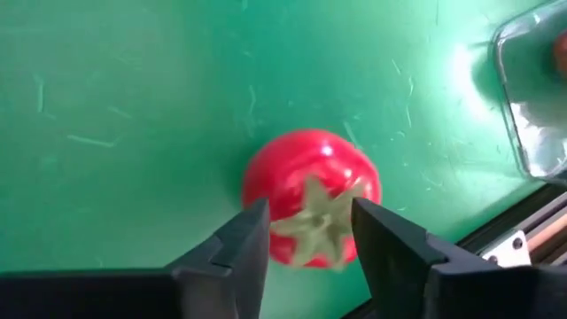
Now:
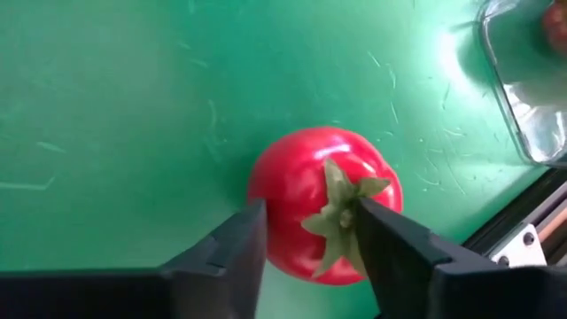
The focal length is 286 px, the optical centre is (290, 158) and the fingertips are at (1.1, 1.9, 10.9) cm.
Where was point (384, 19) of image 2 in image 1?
[410, 32]
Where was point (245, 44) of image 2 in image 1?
[287, 42]
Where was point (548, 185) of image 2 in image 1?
[543, 198]
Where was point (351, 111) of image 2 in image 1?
[371, 110]
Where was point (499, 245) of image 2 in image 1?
[489, 247]
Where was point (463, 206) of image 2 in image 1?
[462, 208]
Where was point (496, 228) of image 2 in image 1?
[488, 232]
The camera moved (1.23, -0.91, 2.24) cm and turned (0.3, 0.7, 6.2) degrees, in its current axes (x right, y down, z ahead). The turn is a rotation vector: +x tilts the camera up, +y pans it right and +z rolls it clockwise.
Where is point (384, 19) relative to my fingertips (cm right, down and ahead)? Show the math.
Match in image 1: (410, 32)
Lens distortion: small
Without the rotation = (410, 32) rotated by (-0.3, -0.7, -6.2) degrees = (392, 22)
Parallax in x = 392 - 384 = 8 px, too small to triangulate
Depth by eye ≈ 18.6 cm
Right of the camera = (x - centre x) × depth / focal length = (384 - 290) × 18.6 / 286 = 6.1 cm
Down from the camera = (y - centre y) × depth / focal length = (19 - 158) × 18.6 / 286 = -9.0 cm
From the fingertips = (right, down, depth) - fingertips = (6.1, -9.0, 18.6) - (1.1, 1.9, 10.9) = (5.0, -10.9, 7.7) cm
Would closing now pinch that exact spot? no
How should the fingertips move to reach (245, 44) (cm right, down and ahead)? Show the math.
Match in image 1: (287, 42)
Lens distortion: small
Without the rotation = (287, 42) rotated by (-0.3, -0.7, -6.2) degrees = (271, 45)
Parallax in x = 271 - 245 = 26 px
Pixels from centre = 271 - 290 = -19 px
Depth = (focal length × move right - pixels from centre × move ahead) / parallax = (286 × 1.23 - (-19) × 2.24) / 26 = (351.78 - (-42.56)) / 26 = 394.34 / 26 = 15.2 cm
Right of the camera = (x - centre x) × depth / focal length = (245 - 290) × 15.2 / 286 = -2.4 cm
Down from the camera = (y - centre y) × depth / focal length = (44 - 158) × 15.2 / 286 = -6.1 cm
From the fingertips = (right, down, depth) - fingertips = (-2.4, -6.1, 15.2) - (1.1, 1.9, 10.9) = (-3.5, -8.0, 4.3) cm
Would closing now pinch that exact spot? no
